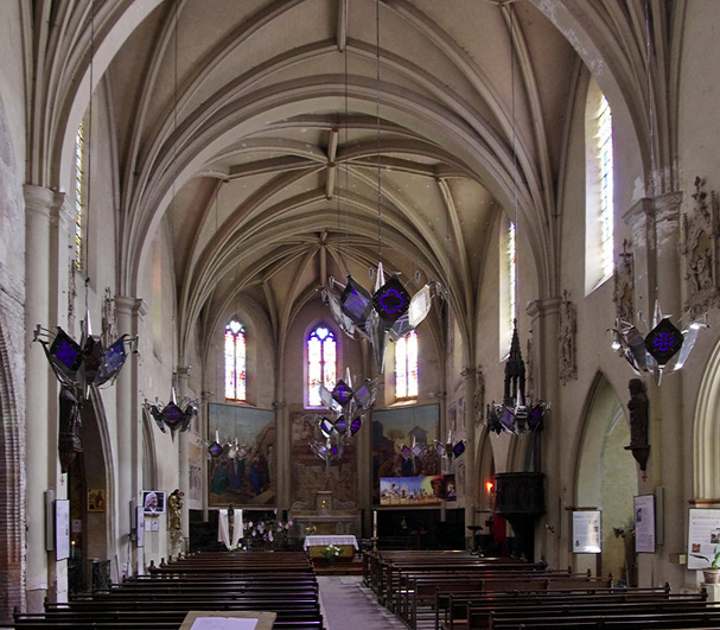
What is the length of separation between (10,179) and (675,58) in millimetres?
9645

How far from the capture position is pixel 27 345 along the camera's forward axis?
44.0 feet

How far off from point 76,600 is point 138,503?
31.4ft

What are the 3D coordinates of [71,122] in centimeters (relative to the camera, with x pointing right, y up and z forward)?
(-433, 289, 1463)

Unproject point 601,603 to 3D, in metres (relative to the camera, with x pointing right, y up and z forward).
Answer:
(2.62, -3.12, 10.55)

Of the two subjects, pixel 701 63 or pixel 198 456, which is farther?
pixel 198 456

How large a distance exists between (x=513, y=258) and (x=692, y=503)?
42.5 feet

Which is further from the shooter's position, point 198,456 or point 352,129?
point 198,456

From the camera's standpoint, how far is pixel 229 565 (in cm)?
1873

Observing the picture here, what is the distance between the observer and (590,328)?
61.3 feet

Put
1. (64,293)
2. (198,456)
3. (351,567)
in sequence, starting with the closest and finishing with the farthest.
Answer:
(64,293) < (351,567) < (198,456)

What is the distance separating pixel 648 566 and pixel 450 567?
4.03 meters

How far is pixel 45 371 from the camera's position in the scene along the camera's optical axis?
45.4ft

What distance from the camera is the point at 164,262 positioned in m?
27.2

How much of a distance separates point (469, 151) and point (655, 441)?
9.29 m

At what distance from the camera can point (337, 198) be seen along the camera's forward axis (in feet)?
98.0

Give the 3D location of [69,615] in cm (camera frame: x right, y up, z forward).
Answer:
(-278, -287, 932)

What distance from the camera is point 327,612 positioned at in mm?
17172

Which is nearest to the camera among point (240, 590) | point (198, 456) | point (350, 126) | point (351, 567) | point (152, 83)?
point (240, 590)

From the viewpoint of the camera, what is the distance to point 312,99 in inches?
858

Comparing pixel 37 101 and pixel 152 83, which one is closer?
pixel 37 101

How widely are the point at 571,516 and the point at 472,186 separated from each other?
35.1ft

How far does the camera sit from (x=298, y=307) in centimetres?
3969
